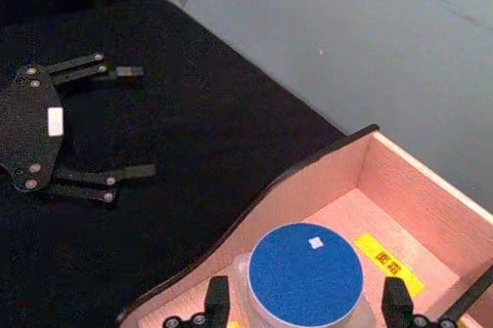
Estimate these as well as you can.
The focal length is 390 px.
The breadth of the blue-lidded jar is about 49 mm.
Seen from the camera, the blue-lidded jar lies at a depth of 165 mm.
